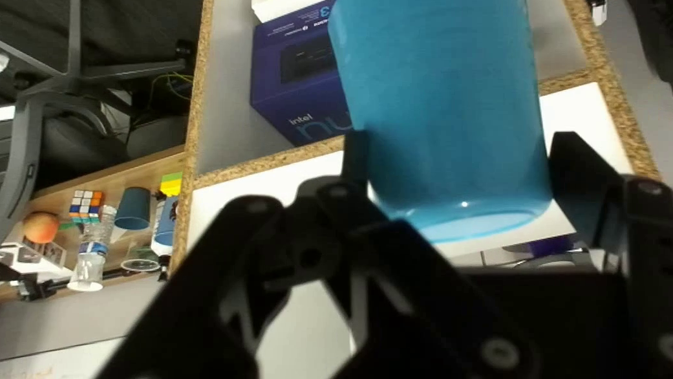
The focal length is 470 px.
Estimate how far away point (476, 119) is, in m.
0.145
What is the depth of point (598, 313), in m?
0.085
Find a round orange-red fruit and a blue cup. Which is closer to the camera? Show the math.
Round orange-red fruit: at (41, 226), depth ≈ 108.7 cm
Blue cup: at (440, 63), depth ≈ 14.9 cm
Compare the depths: 14.9 < 108.7
Answer: blue cup
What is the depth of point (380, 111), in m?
0.155
